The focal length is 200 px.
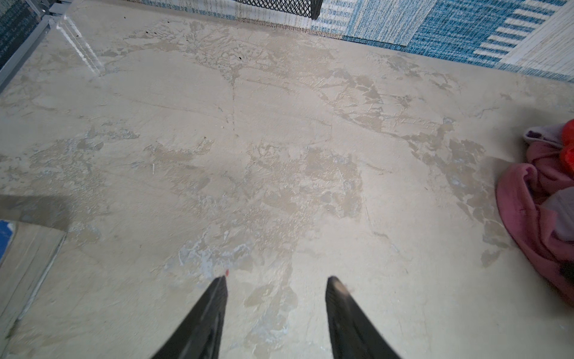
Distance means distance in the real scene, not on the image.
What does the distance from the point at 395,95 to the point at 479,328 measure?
28.7 cm

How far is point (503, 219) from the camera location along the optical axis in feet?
0.840

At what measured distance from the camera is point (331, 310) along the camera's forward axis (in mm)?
86

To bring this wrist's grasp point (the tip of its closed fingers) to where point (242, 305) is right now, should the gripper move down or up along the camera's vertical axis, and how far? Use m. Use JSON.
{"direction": "down", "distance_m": 0.060}

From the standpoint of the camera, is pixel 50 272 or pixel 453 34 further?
pixel 453 34

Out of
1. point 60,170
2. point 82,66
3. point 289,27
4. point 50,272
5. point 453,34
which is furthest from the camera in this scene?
point 453,34

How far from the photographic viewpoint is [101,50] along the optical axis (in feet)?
0.902

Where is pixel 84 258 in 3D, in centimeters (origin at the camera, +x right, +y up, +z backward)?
(-17.0, -7.1, -17.8)

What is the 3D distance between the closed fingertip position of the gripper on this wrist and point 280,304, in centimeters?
11.1

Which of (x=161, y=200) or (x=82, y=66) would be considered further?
(x=82, y=66)

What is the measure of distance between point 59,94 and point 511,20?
705 millimetres

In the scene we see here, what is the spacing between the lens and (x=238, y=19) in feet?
1.121

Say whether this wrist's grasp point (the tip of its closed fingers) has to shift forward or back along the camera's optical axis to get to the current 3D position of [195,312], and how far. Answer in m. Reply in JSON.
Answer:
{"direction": "back", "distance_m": 0.022}

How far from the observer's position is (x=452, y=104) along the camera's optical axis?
0.332 m

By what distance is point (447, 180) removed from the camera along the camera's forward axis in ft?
0.883

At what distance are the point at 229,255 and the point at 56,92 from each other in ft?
0.906

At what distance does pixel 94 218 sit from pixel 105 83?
6.50 inches

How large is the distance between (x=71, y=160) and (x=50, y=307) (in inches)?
5.05

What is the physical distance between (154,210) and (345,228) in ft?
0.662

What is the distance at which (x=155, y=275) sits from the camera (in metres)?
0.181

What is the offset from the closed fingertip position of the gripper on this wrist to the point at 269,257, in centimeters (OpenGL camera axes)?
(-0.6, -2.7, -10.6)

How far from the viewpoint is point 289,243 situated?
0.208 meters

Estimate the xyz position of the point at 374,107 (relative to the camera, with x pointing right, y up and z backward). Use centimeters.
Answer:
(14.9, 9.4, -30.4)

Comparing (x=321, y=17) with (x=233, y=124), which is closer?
(x=233, y=124)

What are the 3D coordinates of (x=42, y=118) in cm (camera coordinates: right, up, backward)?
(-26.2, 5.8, -22.5)

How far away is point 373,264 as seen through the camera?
212 mm

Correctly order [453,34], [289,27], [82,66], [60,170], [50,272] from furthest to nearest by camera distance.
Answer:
[453,34]
[289,27]
[82,66]
[60,170]
[50,272]
